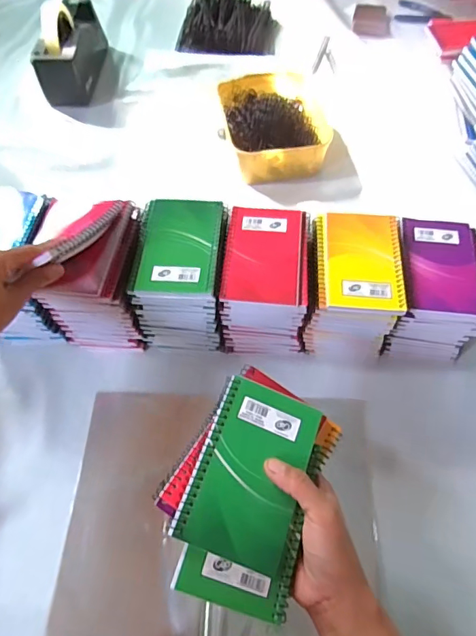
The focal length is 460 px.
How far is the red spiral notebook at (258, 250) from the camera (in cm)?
50.6
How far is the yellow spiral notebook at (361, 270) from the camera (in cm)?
50.9
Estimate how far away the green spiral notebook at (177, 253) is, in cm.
51.3
